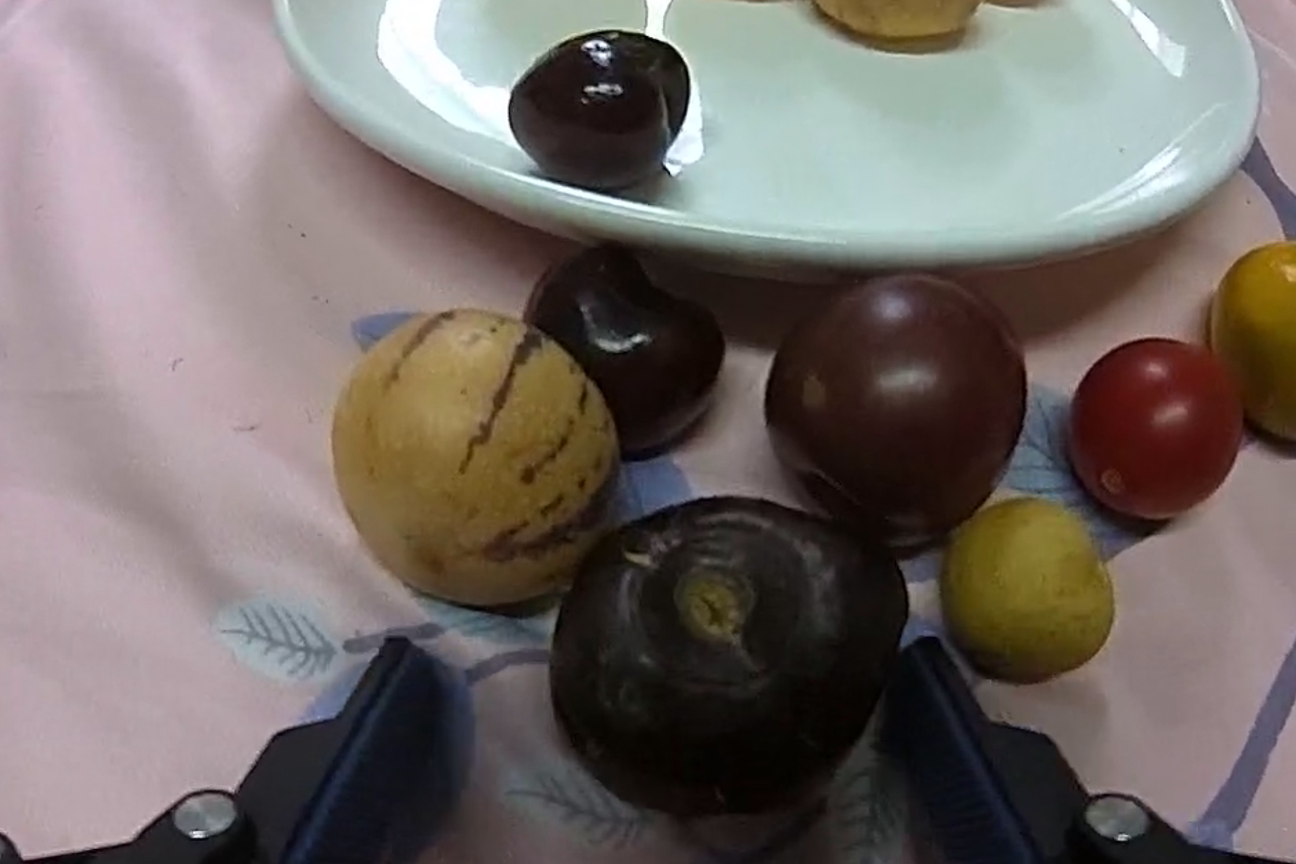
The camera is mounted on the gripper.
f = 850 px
The plate at (1116, 163) is the target; the vertical direction the dark round fruit at (725, 652) needs to travel in the image is up.
Horizontal move in the image needed to bring the dark round fruit at (725, 652) to the plate at (1116, 163): right.
Horizontal move in the image needed to bring the dark round fruit at (725, 652) to the striped yellow melon-like fruit at (474, 459): left.
With the dark round fruit at (725, 652) as reference, camera depth of the plate at (1116, 163): farther.
Judged by distance to the camera, the plate at (1116, 163) versus the striped yellow melon-like fruit at (474, 459) is farther.
